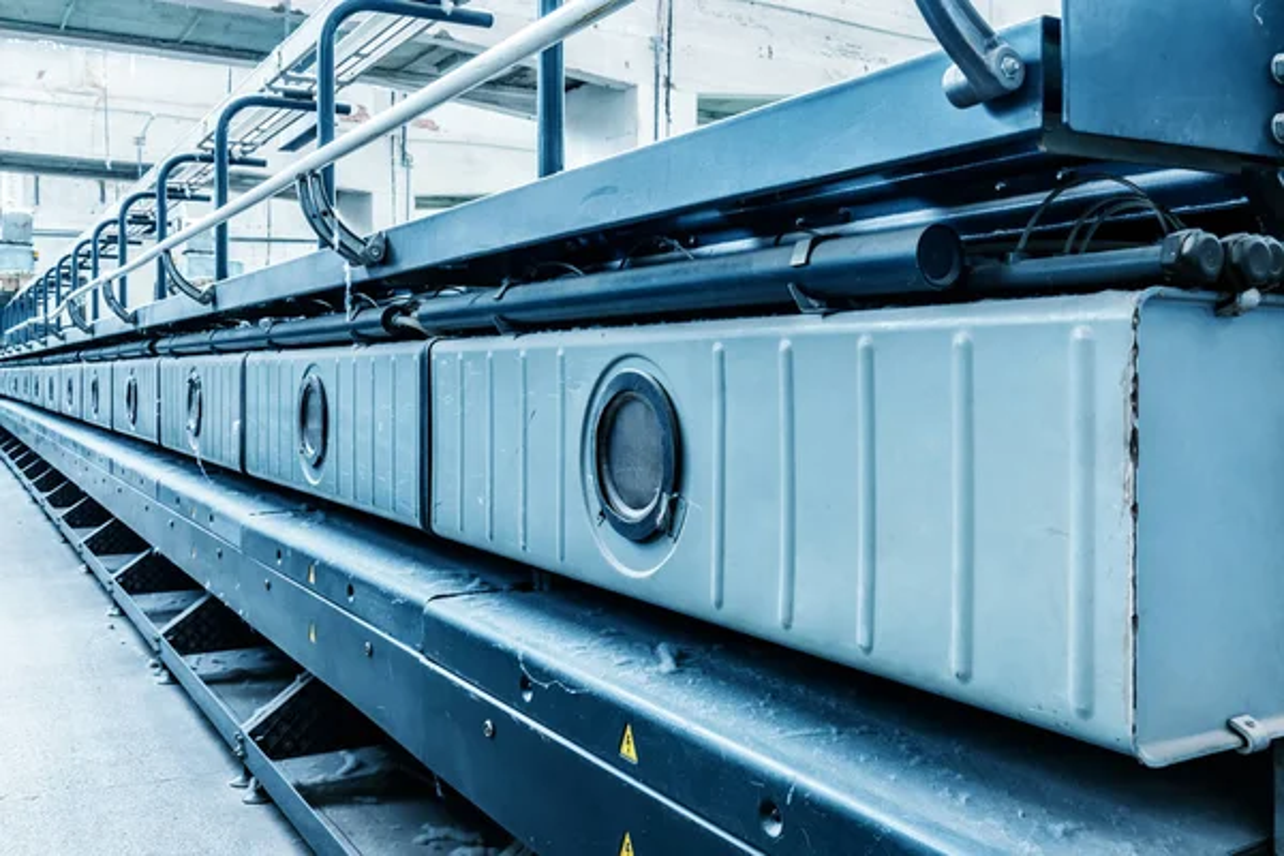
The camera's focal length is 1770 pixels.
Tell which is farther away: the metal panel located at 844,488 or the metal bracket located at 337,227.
The metal bracket
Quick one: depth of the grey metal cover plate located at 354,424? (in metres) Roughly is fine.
Approx. 3.67 m
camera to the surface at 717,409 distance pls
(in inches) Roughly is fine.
Approx. 101 in
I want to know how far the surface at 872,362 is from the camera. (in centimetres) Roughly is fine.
Approx. 234 cm
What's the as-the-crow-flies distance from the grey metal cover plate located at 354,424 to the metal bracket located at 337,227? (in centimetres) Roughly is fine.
Approx. 44 cm
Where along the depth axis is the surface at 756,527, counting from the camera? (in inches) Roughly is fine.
Approx. 99 in
